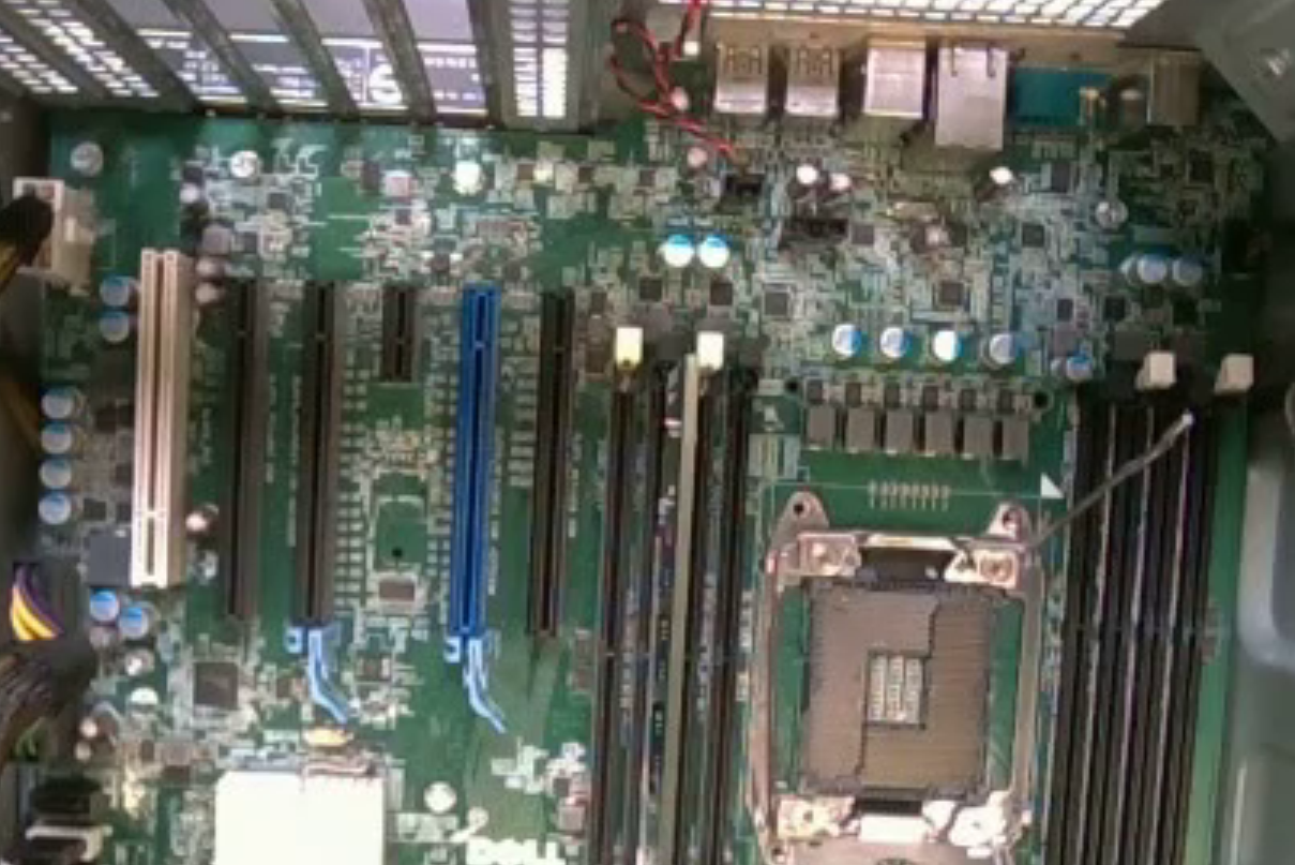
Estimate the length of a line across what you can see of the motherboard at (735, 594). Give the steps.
Actual size ≈ 30.8 cm
Edges: (83, 625), (1236, 572)
Size in pixels = sqrt((1236 - 83)^2 + (625 - 572)^2) = 1154 px
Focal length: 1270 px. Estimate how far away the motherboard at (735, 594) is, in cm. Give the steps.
Distance = focal length * actual size / size in pixels = 1270 * 30.8 / 1154 = 33.9 cm
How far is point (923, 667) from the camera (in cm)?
33.8
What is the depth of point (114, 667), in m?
0.338
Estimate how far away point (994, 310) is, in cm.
33.4
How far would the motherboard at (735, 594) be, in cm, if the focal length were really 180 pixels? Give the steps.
Distance = focal length * actual size / size in pixels = 180 * 30.8 / 1154 = 4.8 cm
